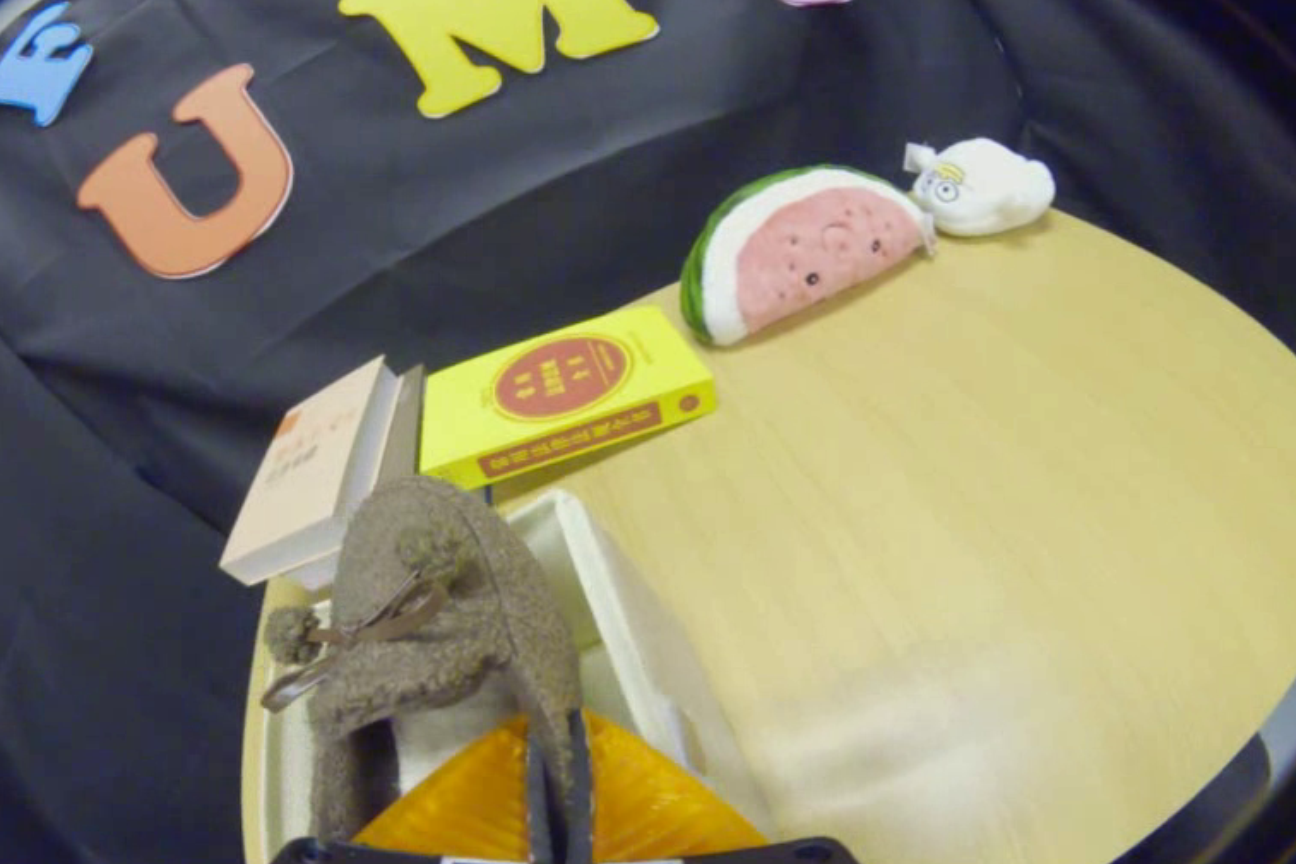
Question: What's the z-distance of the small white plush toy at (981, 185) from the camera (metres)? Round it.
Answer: 0.41 metres

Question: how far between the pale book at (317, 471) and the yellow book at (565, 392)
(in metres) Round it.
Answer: 0.25 metres

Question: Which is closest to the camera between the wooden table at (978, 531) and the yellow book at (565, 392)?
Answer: the wooden table

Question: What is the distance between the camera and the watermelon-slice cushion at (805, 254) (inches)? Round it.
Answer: 18 inches

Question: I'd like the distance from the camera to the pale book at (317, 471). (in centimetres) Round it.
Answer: 48 centimetres

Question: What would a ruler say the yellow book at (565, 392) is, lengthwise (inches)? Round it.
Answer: 11 inches

